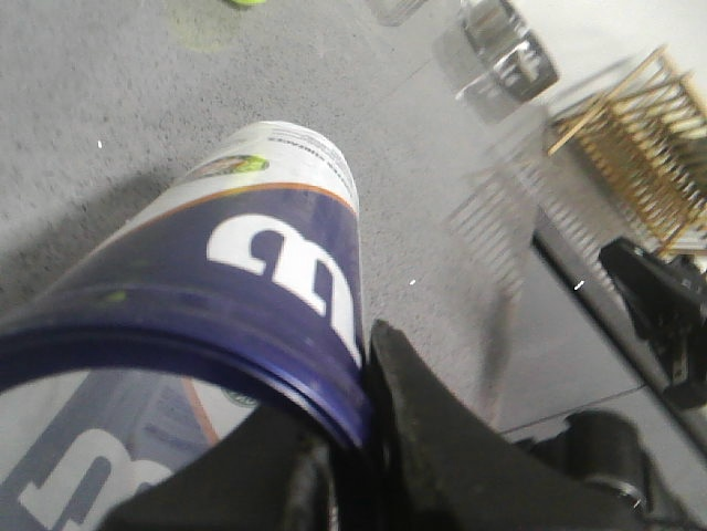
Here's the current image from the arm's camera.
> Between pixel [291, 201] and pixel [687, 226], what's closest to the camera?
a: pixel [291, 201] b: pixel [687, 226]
a
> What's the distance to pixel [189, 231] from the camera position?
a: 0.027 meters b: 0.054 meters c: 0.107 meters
c
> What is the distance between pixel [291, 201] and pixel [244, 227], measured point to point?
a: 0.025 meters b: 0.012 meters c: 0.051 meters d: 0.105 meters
a
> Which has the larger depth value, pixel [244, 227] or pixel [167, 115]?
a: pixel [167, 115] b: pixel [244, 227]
a
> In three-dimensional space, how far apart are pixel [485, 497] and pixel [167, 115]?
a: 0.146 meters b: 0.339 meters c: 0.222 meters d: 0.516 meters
b
